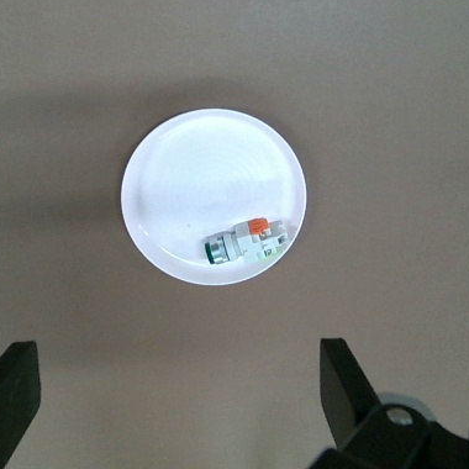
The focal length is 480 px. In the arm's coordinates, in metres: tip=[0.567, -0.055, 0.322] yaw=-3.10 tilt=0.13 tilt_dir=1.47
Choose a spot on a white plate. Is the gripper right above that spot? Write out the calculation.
White plate: pixel (212, 169)
Spot straight below the gripper: (203, 155)
Gap right in the picture ≈ 0.009 m
Gap up in the picture ≈ -0.015 m
Picture right, in the arm's axes = (cos(yaw), sin(yaw)) = (cos(-3.10), sin(-3.10)) = (-0.999, -0.042)
Picture up, in the arm's axes = (-sin(yaw), cos(yaw)) = (0.042, -0.999)
Move = gap right × picture right + gap up × picture up = 0.009 × (-0.999, -0.042) + (-0.015) × (0.042, -0.999) = (-0.010, 0.015) m
Goal = tip + move = (0.567, -0.055) + (-0.010, 0.015) = (0.557, -0.040) m
Length of the move = √((-0.010)² + 0.015²) = 0.018 m
Lined up (within 0.02 m)? 0.018 < 0.02, so yes
